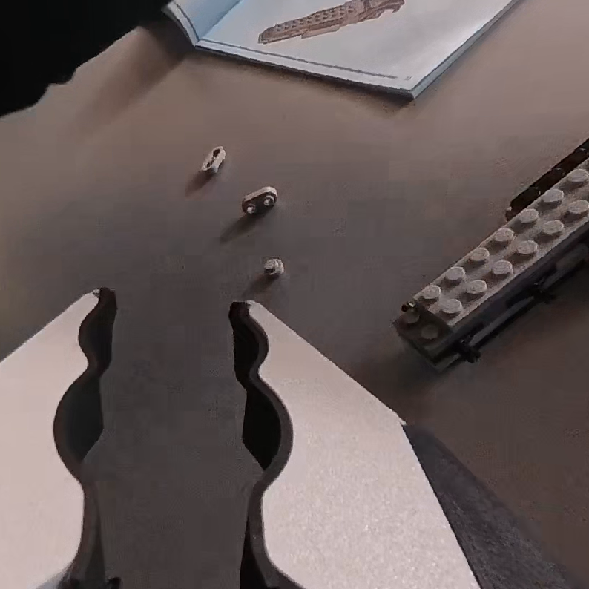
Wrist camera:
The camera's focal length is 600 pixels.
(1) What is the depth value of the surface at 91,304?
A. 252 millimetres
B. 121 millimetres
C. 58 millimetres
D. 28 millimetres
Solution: B.
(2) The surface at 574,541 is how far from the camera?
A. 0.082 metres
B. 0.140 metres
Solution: B.
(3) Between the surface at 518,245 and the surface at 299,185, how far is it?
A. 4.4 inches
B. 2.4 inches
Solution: A.
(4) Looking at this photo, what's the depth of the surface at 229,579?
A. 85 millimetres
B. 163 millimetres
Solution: B.
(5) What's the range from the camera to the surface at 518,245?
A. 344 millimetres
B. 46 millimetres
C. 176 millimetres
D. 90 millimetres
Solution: C.
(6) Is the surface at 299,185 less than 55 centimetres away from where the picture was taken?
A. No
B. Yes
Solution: B.
